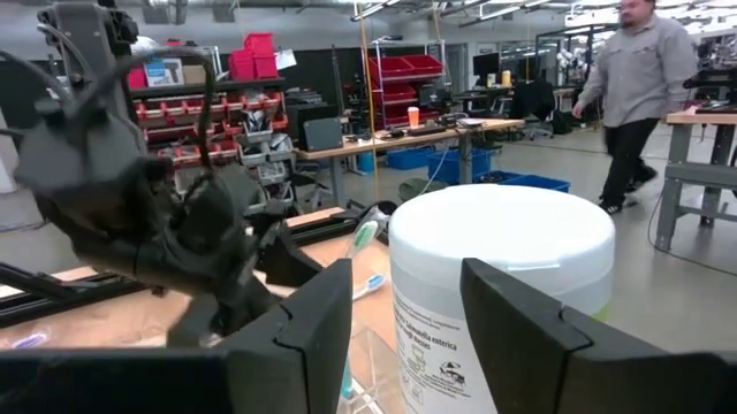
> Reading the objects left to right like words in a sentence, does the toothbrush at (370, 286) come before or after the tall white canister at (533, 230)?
Before.
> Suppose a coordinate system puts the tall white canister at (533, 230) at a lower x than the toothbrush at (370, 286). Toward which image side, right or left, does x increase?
Left.
